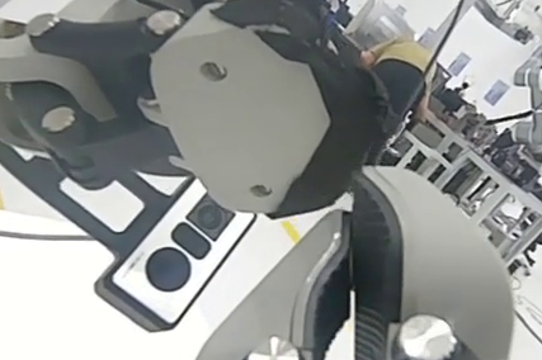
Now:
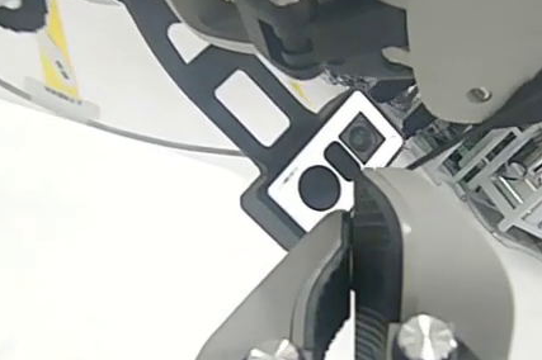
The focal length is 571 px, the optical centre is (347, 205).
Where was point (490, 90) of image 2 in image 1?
[270, 186]
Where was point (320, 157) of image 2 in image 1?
[168, 239]
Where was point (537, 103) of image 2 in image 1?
[312, 197]
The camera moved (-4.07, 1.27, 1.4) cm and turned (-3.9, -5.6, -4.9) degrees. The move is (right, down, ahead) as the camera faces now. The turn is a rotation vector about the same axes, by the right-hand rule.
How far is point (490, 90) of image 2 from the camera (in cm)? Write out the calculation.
Match in image 1: (270, 186)
Lens distortion: small
Without the rotation = (270, 186) rotated by (3.9, 5.6, 4.9) degrees = (330, 143)
Shift in x = 330 − 490 = -160 px
Pixels from centre = 330 − 347 = -17 px
Depth = (focal length × move right − pixels from centre × move ahead) ÷ shift = (571 × (-4.07) − (-17) × 1.4) ÷ (-160) = (-2323.97 − (-23.8)) ÷ (-160) = -2300.17 ÷ (-160) = 14.4 cm
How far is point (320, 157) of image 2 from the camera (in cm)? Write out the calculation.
Match in image 1: (168, 239)
Lens distortion: small
Without the rotation = (168, 239) rotated by (3.9, 5.6, 4.9) degrees = (227, 187)
Shift in x = 227 − 320 = -93 px
Pixels from centre = 227 − 347 = -120 px
Depth = (focal length × move right − pixels from centre × move ahead) ÷ shift = (571 × (-4.07) − (-120) × 1.4) ÷ (-93) = (-2323.97 − (-168)) ÷ (-93) = -2155.97 ÷ (-93) = 23.2 cm
